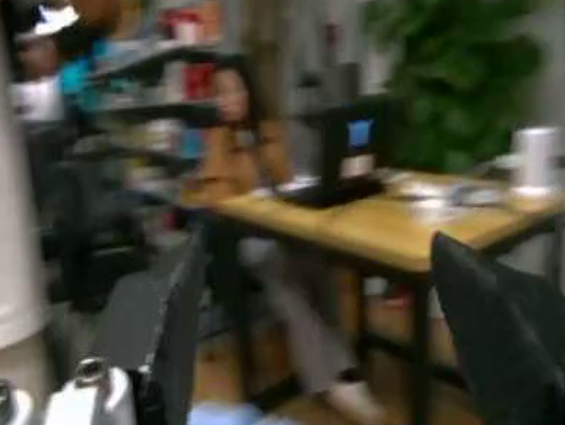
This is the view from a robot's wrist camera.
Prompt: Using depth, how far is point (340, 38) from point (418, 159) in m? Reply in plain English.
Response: Looks like 1.22 m.

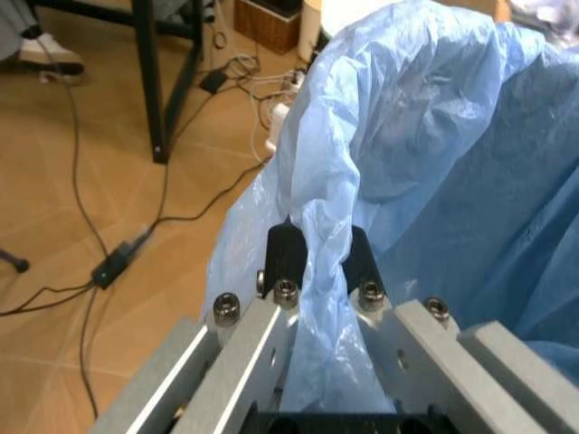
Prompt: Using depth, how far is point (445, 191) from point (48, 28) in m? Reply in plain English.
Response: Looks like 2.10 m.

